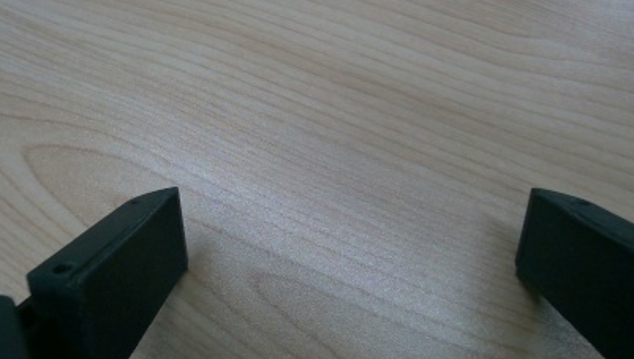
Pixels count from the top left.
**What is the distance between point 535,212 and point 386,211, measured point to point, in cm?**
around 3.8 cm

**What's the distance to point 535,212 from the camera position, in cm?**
around 7.7 cm

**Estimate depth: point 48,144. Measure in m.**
around 0.114 m

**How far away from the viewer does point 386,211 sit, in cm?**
around 10.2 cm

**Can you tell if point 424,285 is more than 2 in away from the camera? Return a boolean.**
true

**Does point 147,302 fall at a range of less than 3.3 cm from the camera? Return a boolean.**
false

